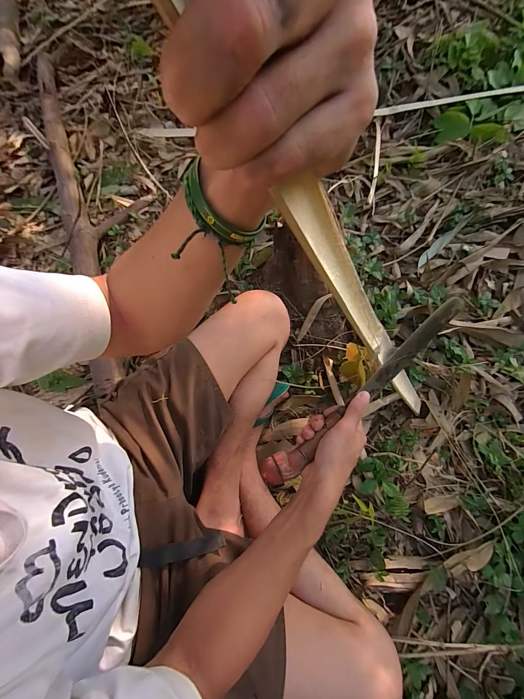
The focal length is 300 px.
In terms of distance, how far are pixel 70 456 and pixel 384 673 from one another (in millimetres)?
482

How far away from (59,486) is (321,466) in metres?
0.260

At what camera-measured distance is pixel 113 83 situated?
4.061 feet

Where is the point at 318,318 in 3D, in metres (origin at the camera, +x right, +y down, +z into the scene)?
(0.129, -0.061, 0.688)

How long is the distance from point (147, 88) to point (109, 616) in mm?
1468

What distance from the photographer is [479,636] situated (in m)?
0.476

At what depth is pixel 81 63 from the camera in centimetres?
130.2

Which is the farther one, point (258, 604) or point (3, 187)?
point (3, 187)

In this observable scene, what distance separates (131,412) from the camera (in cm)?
48.4

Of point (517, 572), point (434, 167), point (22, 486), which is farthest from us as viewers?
point (434, 167)

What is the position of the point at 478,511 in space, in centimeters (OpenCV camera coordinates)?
(43.6, 32.9, 55.3)

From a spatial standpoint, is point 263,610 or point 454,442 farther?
point 454,442

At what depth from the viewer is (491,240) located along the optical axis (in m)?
0.837

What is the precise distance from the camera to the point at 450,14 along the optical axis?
1.184 metres

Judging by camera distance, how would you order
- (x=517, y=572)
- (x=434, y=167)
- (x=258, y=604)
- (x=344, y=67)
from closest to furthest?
(x=344, y=67)
(x=258, y=604)
(x=517, y=572)
(x=434, y=167)

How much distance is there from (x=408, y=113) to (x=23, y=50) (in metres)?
1.396

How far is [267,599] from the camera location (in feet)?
0.962

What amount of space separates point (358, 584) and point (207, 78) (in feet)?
2.404

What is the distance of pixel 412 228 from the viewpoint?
0.907 meters

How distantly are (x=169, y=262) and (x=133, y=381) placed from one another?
0.324m

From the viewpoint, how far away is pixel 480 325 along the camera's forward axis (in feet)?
2.431

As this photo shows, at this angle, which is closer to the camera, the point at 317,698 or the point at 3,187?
the point at 317,698

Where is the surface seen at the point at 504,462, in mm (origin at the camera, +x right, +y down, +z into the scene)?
(492, 234, 565)
